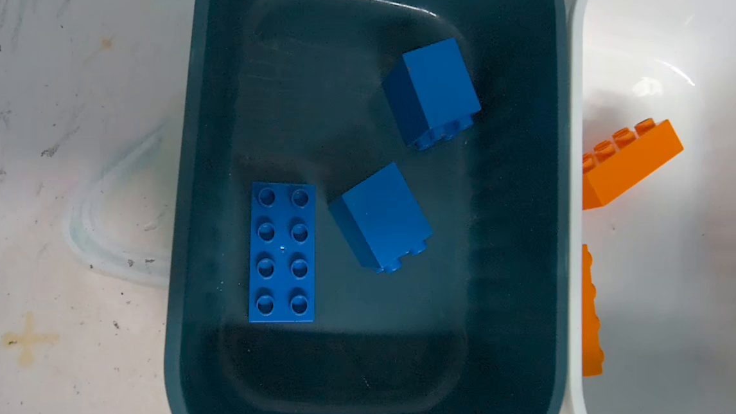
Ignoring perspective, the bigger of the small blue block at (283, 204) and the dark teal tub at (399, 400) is the dark teal tub.
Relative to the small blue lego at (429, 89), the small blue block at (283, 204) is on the left in the image.
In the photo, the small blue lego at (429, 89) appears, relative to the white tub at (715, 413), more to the left.
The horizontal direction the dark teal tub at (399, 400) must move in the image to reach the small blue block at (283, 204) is left.
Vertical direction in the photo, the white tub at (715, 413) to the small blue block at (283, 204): up.
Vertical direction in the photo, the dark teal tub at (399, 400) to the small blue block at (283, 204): up.
